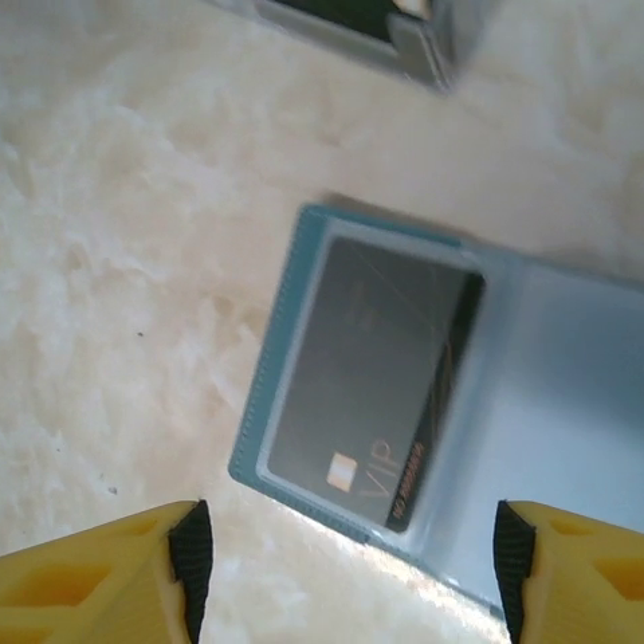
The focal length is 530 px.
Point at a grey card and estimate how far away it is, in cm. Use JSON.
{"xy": [370, 376], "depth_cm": 17.0}
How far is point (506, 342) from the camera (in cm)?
15.2
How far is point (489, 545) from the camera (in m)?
0.152
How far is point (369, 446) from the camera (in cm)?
17.0
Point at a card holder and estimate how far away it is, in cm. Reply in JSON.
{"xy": [619, 403], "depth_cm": 13.8}
